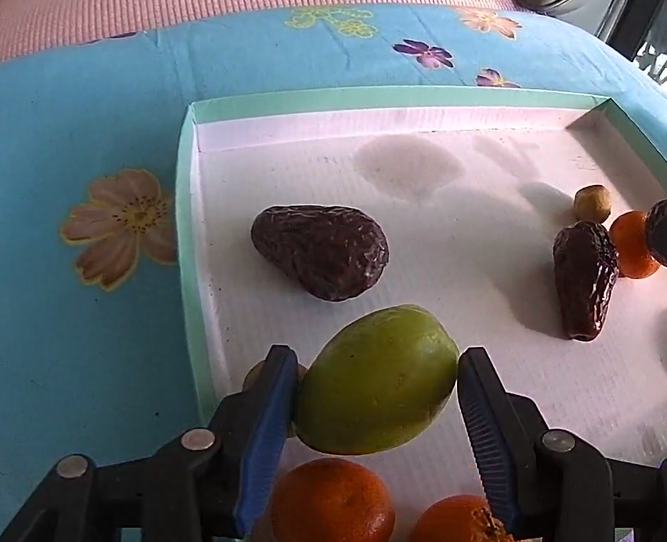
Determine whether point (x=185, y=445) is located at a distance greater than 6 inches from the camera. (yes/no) no
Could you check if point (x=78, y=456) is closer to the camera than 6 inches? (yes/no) yes
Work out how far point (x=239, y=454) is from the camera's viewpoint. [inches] 3.0 inches
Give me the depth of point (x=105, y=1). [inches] 13.1 inches
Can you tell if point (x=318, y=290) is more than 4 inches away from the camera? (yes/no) yes
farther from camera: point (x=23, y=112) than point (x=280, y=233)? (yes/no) yes
